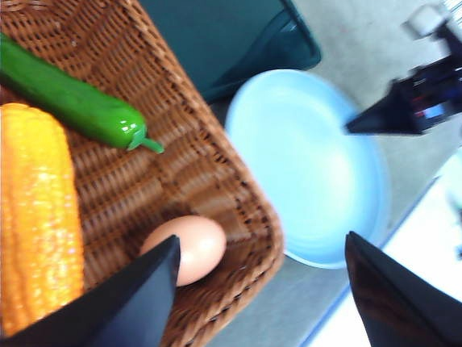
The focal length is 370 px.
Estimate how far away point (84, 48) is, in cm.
28.6
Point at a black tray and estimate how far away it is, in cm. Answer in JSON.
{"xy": [217, 18], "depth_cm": 39.9}
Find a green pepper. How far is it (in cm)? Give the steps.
Pixel: (80, 106)
Endpoints: (64, 124), (87, 83)
Span in the image = √((87 - 64)² + (124 - 83)²) = 47 px
Actual span ≈ 3.1 cm
Distance from the camera = focal length · actual span / span in the image = 370 · 3.1 / 47 = 24.4 cm
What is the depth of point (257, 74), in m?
0.402
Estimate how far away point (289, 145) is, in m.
0.392
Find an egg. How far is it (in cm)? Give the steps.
Pixel: (194, 244)
Endpoints: (163, 224), (213, 268)
Span in the image = √((213 - 163)² + (268 - 224)²) = 67 px
Actual span ≈ 4.4 cm
Distance from the camera = focal length · actual span / span in the image = 370 · 4.4 / 67 = 24.3 cm
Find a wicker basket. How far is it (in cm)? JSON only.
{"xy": [202, 156], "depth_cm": 27.0}
